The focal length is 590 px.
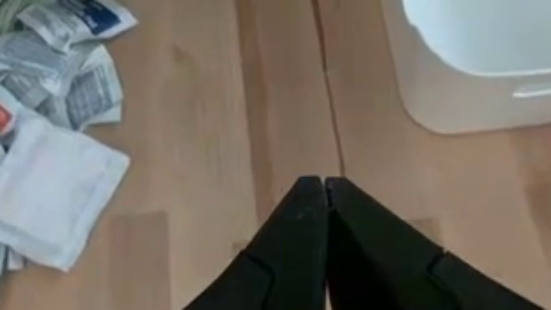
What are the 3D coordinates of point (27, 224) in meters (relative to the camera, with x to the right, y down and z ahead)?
(-0.112, 0.031, 0.270)

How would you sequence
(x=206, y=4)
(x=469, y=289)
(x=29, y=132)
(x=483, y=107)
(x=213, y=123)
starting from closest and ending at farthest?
(x=469, y=289), (x=483, y=107), (x=29, y=132), (x=213, y=123), (x=206, y=4)

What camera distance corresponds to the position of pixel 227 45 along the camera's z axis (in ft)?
1.06

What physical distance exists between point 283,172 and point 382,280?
8.95 inches

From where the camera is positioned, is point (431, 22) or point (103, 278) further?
point (431, 22)

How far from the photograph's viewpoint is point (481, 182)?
0.29 m

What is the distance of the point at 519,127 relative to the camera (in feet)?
0.96

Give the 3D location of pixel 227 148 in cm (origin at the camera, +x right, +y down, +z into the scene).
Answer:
(-2.4, -0.4, 30.2)

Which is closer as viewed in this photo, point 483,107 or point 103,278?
point 483,107

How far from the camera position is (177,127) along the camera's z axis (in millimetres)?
307

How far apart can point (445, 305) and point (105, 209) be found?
25.1cm

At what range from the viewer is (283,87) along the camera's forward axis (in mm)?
313

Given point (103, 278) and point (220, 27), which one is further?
point (220, 27)

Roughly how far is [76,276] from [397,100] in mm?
182

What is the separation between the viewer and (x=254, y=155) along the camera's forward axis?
300mm

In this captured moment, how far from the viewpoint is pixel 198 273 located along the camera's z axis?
0.28m

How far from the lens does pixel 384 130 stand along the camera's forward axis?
0.30 m

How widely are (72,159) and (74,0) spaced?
0.10m

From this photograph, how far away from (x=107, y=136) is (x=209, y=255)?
84 millimetres

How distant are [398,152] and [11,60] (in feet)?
0.67

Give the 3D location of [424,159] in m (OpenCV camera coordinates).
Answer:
(0.075, 0.002, 0.296)

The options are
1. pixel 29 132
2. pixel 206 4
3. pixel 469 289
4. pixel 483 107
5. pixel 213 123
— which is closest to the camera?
pixel 469 289

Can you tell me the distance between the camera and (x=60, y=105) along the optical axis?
0.30m
